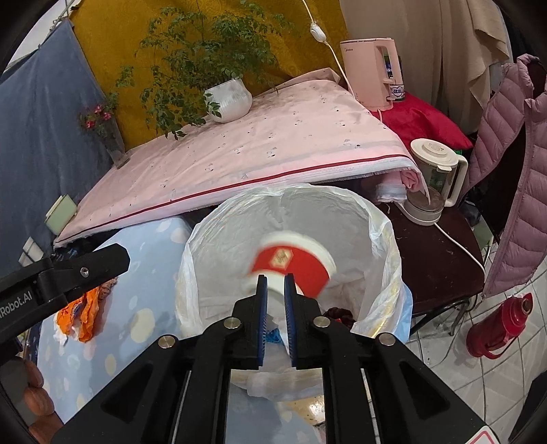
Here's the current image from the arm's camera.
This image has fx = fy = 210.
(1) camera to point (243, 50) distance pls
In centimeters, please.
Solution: 44 centimeters.
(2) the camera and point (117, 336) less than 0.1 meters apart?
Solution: No.
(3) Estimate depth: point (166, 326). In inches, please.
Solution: 8 inches.
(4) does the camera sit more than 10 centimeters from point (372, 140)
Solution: Yes.
